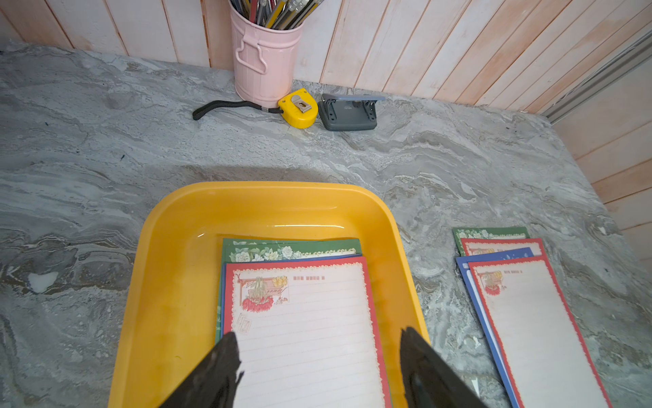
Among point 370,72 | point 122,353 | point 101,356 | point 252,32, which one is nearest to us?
point 122,353

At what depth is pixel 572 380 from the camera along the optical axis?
0.316 meters

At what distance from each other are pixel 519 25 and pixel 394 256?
0.496 meters

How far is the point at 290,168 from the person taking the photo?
0.330 m

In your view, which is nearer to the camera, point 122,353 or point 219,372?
point 219,372

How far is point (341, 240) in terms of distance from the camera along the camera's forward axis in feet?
0.986

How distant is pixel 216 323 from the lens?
0.755 feet

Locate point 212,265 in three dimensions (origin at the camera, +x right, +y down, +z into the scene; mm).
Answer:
(-117, 58, 249)

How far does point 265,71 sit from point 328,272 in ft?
0.843

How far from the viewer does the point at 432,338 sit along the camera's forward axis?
0.942ft

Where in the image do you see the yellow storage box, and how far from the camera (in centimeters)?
(177,282), 22.8 centimeters

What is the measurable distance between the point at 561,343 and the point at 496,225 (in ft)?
0.579

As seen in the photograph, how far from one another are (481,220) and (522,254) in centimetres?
8.3

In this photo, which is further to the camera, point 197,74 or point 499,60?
point 499,60

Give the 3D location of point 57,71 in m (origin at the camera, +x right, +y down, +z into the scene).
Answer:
(-0.339, -0.167, 0.295)

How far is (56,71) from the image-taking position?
0.295 m

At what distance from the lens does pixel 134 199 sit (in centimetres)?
25.6

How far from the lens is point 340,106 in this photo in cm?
39.1
